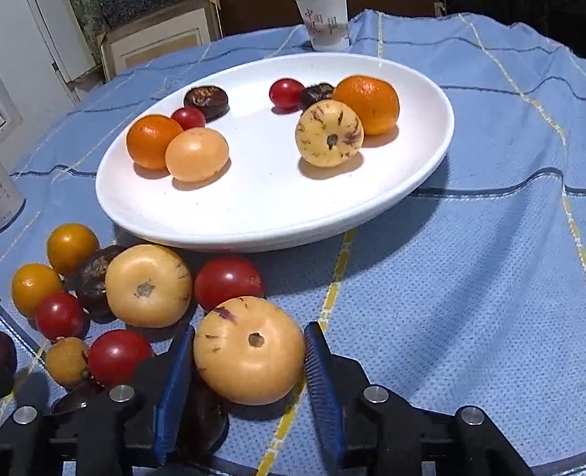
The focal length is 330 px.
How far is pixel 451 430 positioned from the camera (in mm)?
69

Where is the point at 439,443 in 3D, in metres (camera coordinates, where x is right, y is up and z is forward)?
(0.038, -0.050, 0.065)

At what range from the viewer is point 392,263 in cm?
16.1

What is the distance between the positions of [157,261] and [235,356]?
2.49 inches

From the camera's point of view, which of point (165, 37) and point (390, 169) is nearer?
point (390, 169)

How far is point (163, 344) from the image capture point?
0.489ft

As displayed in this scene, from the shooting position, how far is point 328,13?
36.2 centimetres

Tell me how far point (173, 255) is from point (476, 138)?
0.733ft

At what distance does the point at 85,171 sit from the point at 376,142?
28.8cm

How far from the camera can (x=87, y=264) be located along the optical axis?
16.7 centimetres

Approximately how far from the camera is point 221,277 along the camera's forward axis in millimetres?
139

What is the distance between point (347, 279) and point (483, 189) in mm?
107

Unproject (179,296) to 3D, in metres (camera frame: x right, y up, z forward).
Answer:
(-0.051, -0.027, 0.144)

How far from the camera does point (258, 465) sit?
0.105 metres

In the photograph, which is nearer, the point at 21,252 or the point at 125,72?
the point at 21,252

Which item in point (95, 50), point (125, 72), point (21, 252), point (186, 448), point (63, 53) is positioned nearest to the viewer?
point (186, 448)

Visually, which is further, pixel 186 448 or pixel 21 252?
pixel 21 252

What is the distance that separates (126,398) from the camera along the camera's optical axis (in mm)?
69

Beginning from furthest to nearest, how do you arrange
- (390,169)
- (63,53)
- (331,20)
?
(63,53), (331,20), (390,169)

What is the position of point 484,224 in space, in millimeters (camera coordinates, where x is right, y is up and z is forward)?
(106, 8, 162)

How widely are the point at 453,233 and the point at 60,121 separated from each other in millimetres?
590

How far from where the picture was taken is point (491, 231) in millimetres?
157

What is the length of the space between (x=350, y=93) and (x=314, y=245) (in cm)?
10.4
